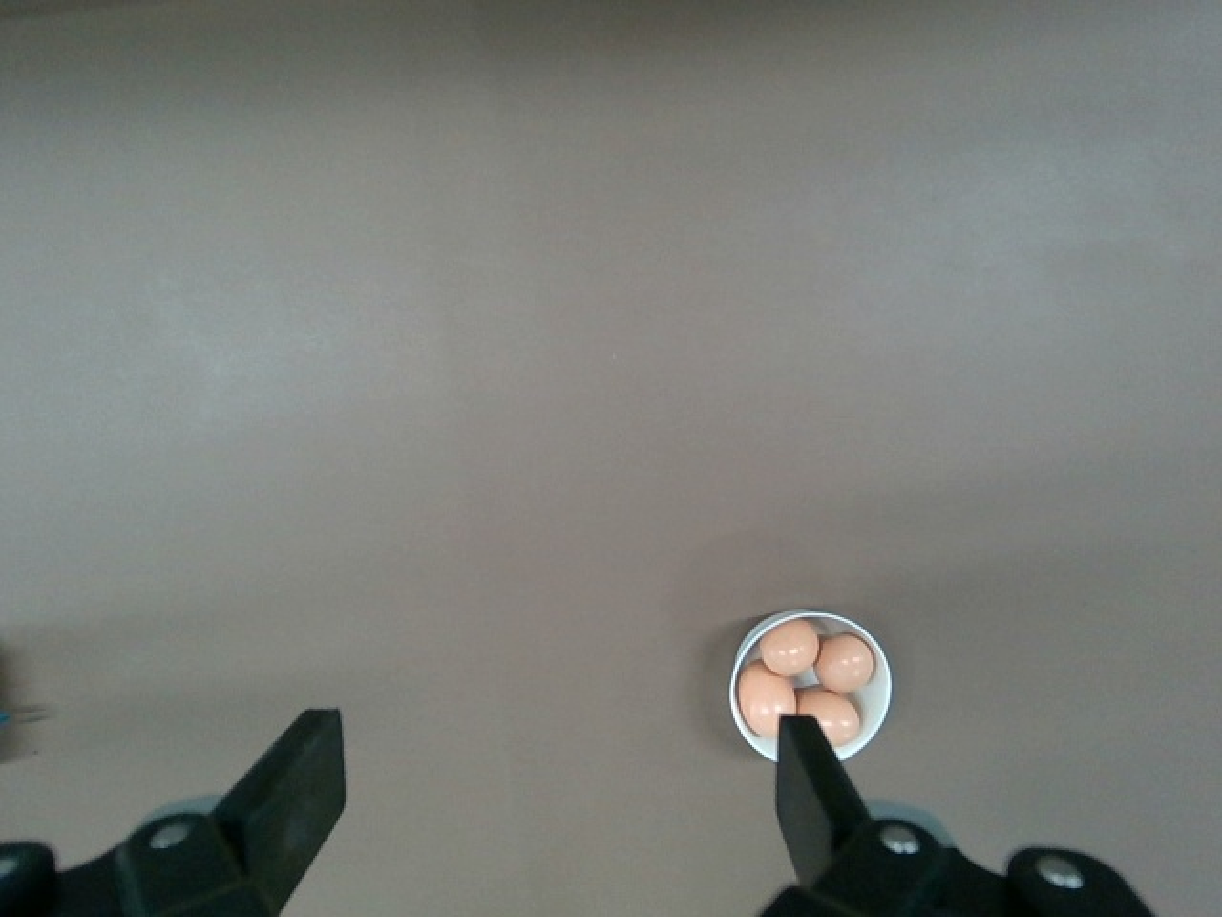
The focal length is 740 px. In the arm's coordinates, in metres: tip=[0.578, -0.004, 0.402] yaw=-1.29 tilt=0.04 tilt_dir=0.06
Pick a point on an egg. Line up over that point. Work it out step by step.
Egg: pixel (766, 696)
Going straight down, the gripper lands at: (591, 502)
Offset right in the picture ≈ 0.124 m
Offset up in the picture ≈ -0.138 m
Picture right, in the arm's axes = (cos(yaw), sin(yaw)) = (cos(-1.29), sin(-1.29)) = (0.277, -0.961)
Picture up, in the arm's axes = (-sin(yaw), cos(yaw)) = (0.961, 0.277)
Move = offset right × picture right + offset up × picture up = 0.124 × (0.277, -0.961) + (-0.138) × (0.961, 0.277) = (-0.098, -0.157) m
New position = tip + move = (0.578, -0.004) + (-0.098, -0.157) = (0.480, -0.161) m
Distance to move = √((-0.098)² + (-0.157)²) = 0.185 m
Lined up before moving (within 0.02 m)? 0.185 ≥ 0.02, so no
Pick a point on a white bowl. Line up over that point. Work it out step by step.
White bowl: pixel (871, 698)
Going straight down, the gripper lands at: (591, 502)
Offset right in the picture ≈ 0.203 m
Offset up in the picture ≈ -0.144 m
Picture right, in the arm's axes = (cos(yaw), sin(yaw)) = (cos(-1.29), sin(-1.29)) = (0.277, -0.961)
Picture up, in the arm's axes = (-sin(yaw), cos(yaw)) = (0.961, 0.277)
Move = offset right × picture right + offset up × picture up = 0.203 × (0.277, -0.961) + (-0.144) × (0.961, 0.277) = (-0.082, -0.235) m
New position = tip + move = (0.578, -0.004) + (-0.082, -0.235) = (0.496, -0.239) m
Distance to move = √((-0.082)² + (-0.235)²) = 0.249 m
Lined up before moving (within 0.02 m)? 0.249 ≥ 0.02, so no
